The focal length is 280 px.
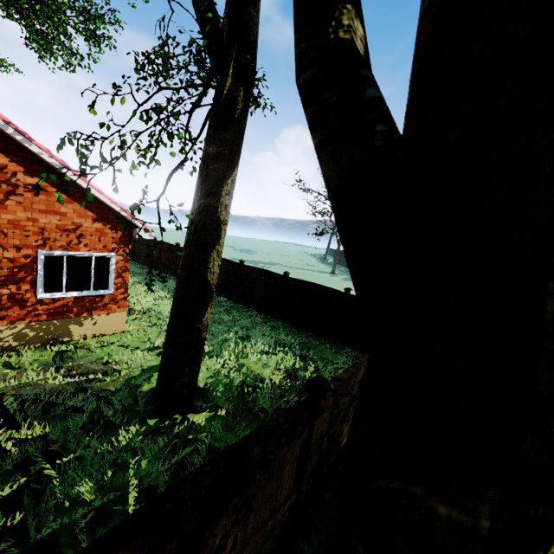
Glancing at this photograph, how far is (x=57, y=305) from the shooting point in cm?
839

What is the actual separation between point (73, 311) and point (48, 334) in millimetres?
899

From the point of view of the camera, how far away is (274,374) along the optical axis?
8570 mm

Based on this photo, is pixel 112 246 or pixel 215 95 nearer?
pixel 215 95

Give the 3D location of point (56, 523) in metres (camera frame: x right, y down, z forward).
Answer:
(-3.10, 3.46, 3.89)

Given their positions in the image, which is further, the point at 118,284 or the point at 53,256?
the point at 118,284

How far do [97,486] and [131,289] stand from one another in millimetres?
12121

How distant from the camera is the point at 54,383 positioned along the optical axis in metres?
6.72

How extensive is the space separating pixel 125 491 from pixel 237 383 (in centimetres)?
362

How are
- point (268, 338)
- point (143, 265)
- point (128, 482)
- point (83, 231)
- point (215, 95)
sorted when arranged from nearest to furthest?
point (128, 482) < point (215, 95) < point (83, 231) < point (268, 338) < point (143, 265)

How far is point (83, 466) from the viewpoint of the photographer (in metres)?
4.78

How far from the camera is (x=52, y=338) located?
27.8 feet

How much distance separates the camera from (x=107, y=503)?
4273 mm

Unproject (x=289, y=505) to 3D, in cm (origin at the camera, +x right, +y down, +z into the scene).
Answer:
(17, 319, 386)

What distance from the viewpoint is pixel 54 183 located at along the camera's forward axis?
304 inches

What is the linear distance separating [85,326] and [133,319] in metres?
2.17

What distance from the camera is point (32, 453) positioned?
15.7ft

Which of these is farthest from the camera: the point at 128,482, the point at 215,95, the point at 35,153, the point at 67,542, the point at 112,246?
the point at 112,246

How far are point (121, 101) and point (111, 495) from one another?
18.9ft

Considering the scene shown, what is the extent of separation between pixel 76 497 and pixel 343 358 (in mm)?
8584

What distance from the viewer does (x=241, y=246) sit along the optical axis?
66625 millimetres

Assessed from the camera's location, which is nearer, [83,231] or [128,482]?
[128,482]

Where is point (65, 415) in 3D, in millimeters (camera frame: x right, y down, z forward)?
(-4420, 2902, 5785)
